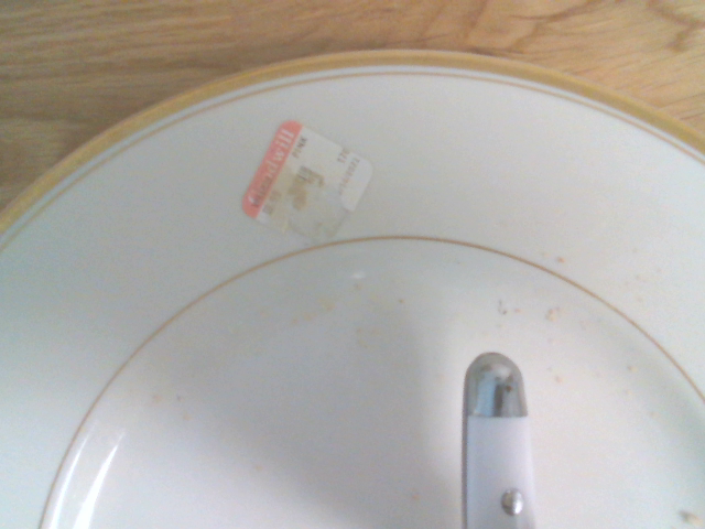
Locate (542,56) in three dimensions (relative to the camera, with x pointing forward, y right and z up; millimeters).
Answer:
(161, 45, 48)

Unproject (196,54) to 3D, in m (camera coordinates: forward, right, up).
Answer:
(0.166, -0.039, 0.050)

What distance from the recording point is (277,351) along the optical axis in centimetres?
15.7

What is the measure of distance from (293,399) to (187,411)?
2.5 cm

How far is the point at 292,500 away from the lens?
0.153 meters

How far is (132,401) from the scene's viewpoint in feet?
0.514

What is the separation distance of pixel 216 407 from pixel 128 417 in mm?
20

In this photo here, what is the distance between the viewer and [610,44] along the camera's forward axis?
160 mm

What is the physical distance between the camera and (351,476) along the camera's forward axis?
0.506 ft

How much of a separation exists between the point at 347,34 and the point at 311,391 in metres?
0.087

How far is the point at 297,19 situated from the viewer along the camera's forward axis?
0.543ft

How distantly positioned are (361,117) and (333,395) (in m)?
0.065

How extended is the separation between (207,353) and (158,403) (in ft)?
0.053

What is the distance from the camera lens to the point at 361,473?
0.506 ft

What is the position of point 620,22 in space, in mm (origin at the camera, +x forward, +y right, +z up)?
(160, 63, 56)

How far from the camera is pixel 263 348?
0.158m

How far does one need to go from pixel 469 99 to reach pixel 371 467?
8.7 cm

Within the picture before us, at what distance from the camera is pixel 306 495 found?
153 mm
